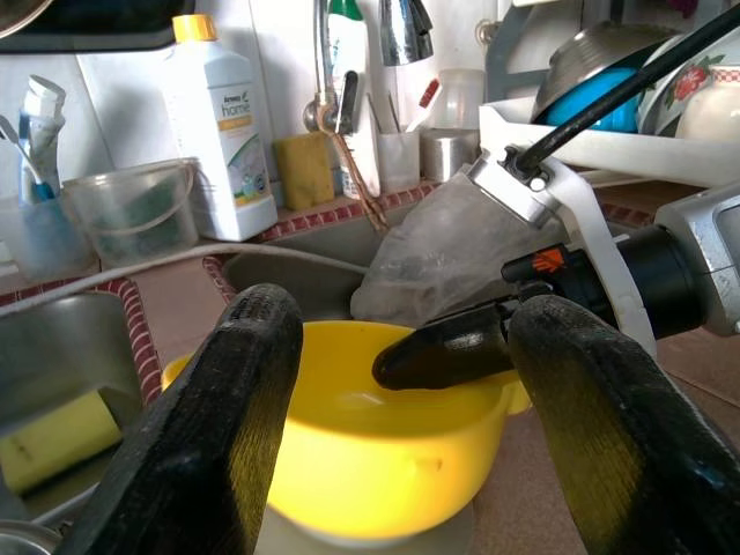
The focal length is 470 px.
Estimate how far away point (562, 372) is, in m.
0.08
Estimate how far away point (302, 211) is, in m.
0.60
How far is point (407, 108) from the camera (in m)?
0.68
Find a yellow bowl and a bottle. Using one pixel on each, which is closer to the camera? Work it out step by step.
Yellow bowl: pixel (378, 463), depth ≈ 13.9 cm
Bottle: pixel (206, 87), depth ≈ 44.7 cm
Depths: 13.9 < 44.7
Answer: yellow bowl
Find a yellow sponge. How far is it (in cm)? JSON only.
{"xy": [71, 434], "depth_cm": 44.9}
